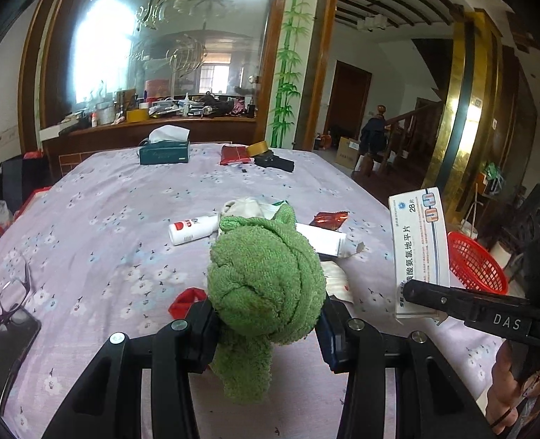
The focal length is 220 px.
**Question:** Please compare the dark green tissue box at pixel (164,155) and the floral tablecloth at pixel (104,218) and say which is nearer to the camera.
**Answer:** The floral tablecloth

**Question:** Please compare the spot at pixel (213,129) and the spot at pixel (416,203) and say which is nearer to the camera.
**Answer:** The spot at pixel (416,203)

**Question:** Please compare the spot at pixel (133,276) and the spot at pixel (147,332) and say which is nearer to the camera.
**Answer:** The spot at pixel (147,332)

